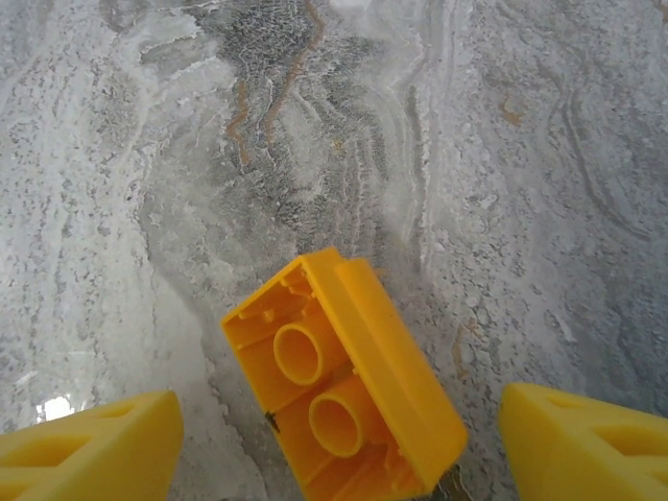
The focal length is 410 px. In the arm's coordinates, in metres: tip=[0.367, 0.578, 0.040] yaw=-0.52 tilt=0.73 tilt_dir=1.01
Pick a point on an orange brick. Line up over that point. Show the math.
Orange brick: pixel (339, 391)
Going straight down, the gripper lands at: (340, 405)
Offset right in the picture ≈ -0.001 m
Offset up in the picture ≈ 0.003 m
Picture right, in the arm's axes = (cos(yaw), sin(yaw)) = (cos(-0.52), sin(-0.52)) = (0.868, -0.497)
Picture up, in the arm's axes = (-sin(yaw), cos(yaw)) = (0.497, 0.868)
Move = offset right × picture right + offset up × picture up = -0.001 × (0.868, -0.497) + 0.003 × (0.497, 0.868) = (0.001, 0.003) m
New position = tip + move = (0.367, 0.578) + (0.001, 0.003) = (0.368, 0.581) m
Length of the move = √(0.001² + 0.003²) = 0.003 m
Lined up before moving (within 0.02 m)? 0.003 < 0.02, so yes
